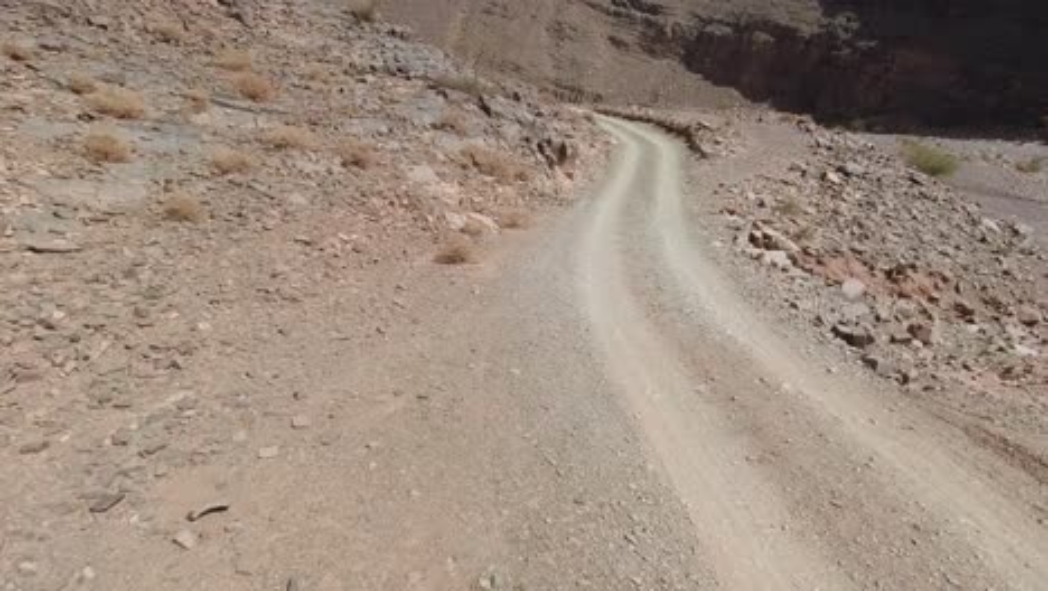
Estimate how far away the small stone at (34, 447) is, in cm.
617.0
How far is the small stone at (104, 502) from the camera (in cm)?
577.7
